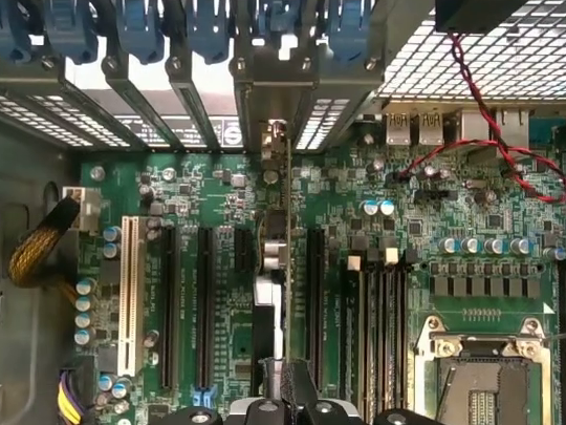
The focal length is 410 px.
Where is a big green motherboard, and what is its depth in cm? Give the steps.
Position in the image: (418, 281)
Edge pixels: (79, 285), (559, 308)
Size in pixels = √((559 − 79)² + (308 − 285)²) = 481 px
Real size ≈ 27.1 cm
Depth = focal length × real size ÷ size in pixels = 410 × 27.1 ÷ 481 = 23.1 cm
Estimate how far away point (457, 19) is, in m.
0.105
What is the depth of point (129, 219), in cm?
22.4
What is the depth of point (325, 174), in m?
0.238
